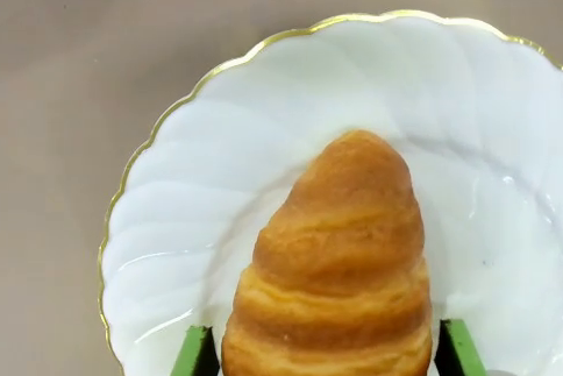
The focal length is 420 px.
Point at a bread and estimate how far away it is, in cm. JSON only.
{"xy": [328, 306], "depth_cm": 11.3}
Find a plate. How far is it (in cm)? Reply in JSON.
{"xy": [514, 165], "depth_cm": 12.5}
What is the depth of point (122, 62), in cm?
12.9
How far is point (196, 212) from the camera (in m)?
0.135
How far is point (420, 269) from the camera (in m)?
0.120
